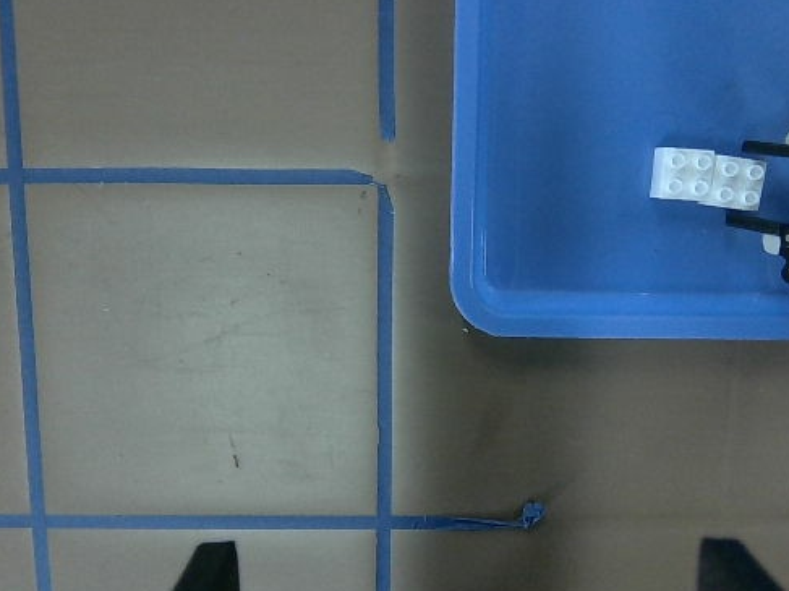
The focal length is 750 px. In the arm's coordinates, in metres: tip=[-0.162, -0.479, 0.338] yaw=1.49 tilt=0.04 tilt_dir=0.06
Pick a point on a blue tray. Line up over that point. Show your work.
Blue tray: pixel (631, 25)
Spot straight below the gripper: (430, 287)
Offset right in the image ≈ 0.129 m
Offset up in the image ≈ 0.169 m
Image right, in the arm's axes = (cos(yaw), sin(yaw)) = (cos(1.49), sin(1.49)) = (0.081, 0.997)
Image up, in the arm's axes = (-sin(yaw), cos(yaw)) = (-0.997, 0.081)
Move = offset right × image right + offset up × image up = 0.129 × (0.081, 0.997) + 0.169 × (-0.997, 0.081) = (-0.158, 0.142) m
Goal = tip + move = (-0.162, -0.479) + (-0.158, 0.142) = (-0.320, -0.337) m
Length of the move = √((-0.158)² + 0.142²) = 0.212 m
Lined up before the move (within 0.02 m)? 0.212 ≥ 0.02, so no
